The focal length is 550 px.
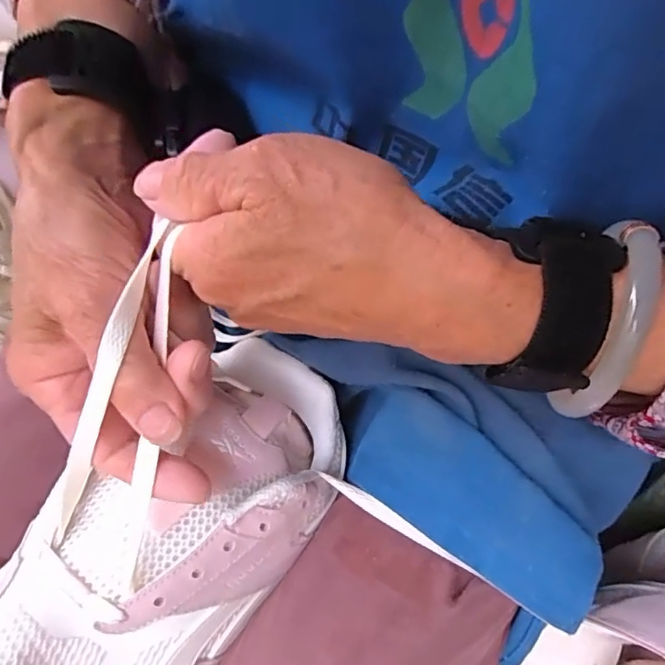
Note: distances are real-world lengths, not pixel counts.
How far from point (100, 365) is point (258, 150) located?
9.1 cm

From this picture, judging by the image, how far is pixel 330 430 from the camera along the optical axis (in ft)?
0.943

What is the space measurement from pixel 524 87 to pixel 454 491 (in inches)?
6.29

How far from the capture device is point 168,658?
225mm

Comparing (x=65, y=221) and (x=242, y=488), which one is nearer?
(x=65, y=221)

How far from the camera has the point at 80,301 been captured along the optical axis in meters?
0.196

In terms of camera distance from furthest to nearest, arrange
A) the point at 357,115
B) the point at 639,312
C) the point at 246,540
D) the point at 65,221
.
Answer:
the point at 357,115 > the point at 246,540 > the point at 65,221 > the point at 639,312

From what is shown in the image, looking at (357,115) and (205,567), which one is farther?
(357,115)

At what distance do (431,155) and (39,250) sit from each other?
0.514 ft

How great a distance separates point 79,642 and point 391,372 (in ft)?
0.597

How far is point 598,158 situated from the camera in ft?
0.618

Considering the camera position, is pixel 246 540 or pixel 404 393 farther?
pixel 404 393

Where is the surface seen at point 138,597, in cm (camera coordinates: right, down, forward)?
(-8.0, 11.1, 21.7)

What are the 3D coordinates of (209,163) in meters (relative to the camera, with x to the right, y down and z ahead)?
(-0.038, -0.050, 0.186)

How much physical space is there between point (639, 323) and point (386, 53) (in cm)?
14.3

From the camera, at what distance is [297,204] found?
170mm

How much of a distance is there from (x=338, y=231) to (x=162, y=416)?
0.093 meters

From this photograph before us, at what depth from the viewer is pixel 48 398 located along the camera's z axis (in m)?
0.208

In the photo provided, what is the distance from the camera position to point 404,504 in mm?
247

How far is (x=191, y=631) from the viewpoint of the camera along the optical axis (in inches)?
8.93

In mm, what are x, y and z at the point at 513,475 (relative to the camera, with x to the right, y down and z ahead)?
(83, 66, 240)

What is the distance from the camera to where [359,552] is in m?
0.238

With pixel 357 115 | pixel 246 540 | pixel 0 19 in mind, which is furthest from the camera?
pixel 0 19
